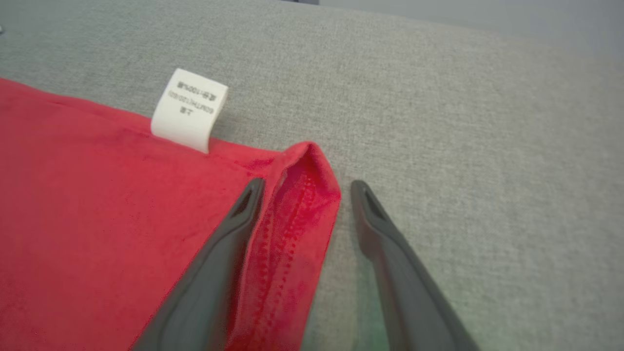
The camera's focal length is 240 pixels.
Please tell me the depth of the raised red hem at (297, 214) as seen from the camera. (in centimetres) 9.5 cm
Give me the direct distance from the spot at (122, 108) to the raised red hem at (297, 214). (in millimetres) 106 mm
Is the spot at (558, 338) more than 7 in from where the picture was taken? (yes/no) no
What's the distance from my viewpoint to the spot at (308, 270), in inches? 3.4 in
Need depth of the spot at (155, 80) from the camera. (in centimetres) 13.0 cm
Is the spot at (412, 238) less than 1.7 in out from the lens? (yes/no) no
